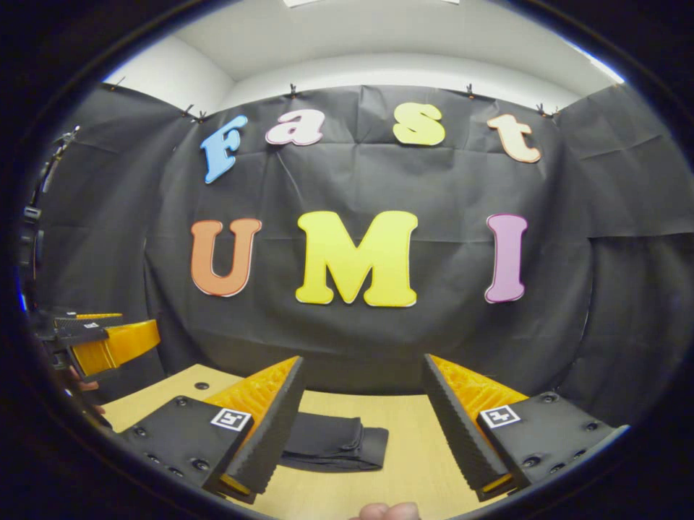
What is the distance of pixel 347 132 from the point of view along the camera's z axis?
2.217ft

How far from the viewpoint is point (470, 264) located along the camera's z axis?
1.922 ft

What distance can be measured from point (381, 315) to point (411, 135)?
66.1 centimetres

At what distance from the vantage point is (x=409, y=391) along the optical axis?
0.612 metres

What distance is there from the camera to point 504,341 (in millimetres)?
578

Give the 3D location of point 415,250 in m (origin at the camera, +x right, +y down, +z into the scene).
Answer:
(0.186, -0.029, 0.613)

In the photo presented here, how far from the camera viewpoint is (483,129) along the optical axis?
623mm

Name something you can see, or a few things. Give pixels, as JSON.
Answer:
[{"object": "jeans", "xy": [338, 448]}]

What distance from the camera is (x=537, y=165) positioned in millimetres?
571

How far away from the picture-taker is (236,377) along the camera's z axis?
2.235ft

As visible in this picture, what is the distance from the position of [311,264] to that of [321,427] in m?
0.500

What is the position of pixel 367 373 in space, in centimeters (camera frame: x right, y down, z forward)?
(5.8, 39.2, 62.3)

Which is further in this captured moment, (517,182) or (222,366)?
(222,366)

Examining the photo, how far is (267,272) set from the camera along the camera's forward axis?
0.667m

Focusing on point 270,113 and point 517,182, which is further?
point 270,113

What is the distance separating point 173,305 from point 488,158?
1.255m

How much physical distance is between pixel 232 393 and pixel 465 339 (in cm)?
67.6
